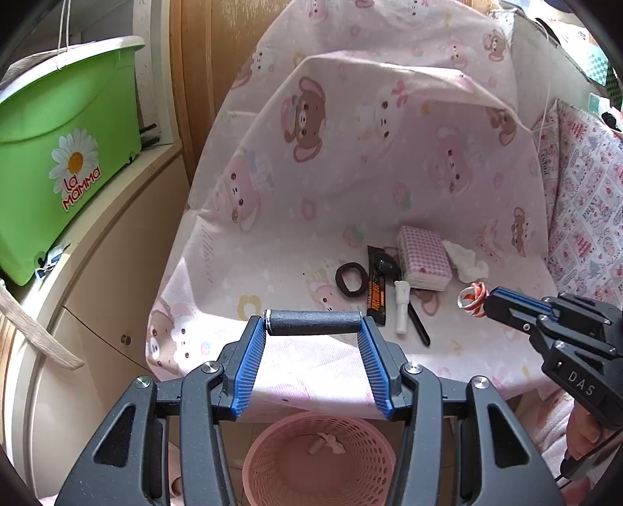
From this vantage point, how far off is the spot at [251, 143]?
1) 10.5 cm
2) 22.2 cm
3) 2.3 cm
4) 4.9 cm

2)

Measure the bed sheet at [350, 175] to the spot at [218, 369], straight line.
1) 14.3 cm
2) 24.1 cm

2)

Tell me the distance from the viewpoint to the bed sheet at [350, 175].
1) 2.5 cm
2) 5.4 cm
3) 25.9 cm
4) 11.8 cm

3)

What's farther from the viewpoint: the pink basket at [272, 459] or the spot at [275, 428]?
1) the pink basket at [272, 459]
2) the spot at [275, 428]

1)

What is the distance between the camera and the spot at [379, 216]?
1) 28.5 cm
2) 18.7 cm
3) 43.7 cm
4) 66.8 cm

1)

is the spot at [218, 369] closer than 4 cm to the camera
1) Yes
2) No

2)

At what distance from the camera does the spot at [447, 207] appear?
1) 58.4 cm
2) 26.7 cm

2)

